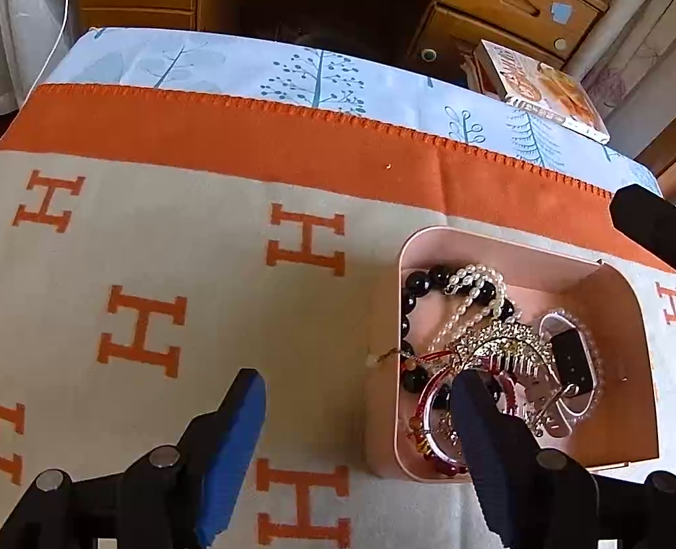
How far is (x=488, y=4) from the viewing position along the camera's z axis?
660 millimetres

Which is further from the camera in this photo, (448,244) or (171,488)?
(448,244)

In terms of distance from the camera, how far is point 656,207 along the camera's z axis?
10.7 cm

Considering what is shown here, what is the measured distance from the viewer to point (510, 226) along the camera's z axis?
11.10 inches

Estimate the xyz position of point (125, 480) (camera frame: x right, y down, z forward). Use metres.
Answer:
(-0.043, 0.041, 0.067)

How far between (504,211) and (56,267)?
305 millimetres

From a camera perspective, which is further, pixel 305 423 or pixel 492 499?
pixel 305 423

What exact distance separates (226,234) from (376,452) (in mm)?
143

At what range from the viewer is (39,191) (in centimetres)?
21.3

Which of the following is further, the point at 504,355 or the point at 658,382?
the point at 658,382

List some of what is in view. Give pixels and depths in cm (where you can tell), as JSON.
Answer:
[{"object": "pink tray", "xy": [637, 331], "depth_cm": 21.3}, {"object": "pearl strand", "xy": [479, 285]}, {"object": "orange-and-cream blanket", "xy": [143, 237], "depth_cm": 21.7}, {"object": "gold comb", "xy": [508, 346], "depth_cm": 19.8}, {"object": "black bead bracelet", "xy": [412, 291]}, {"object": "clear bracelet", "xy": [578, 358]}]

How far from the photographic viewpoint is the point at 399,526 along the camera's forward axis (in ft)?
0.58

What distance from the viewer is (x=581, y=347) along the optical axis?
21.6cm

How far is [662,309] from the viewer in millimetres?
289

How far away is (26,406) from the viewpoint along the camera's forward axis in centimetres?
16.0

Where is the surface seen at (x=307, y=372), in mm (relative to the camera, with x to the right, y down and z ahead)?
(-16, 50, 206)

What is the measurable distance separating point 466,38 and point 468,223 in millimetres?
690

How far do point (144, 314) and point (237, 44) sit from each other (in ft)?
0.83
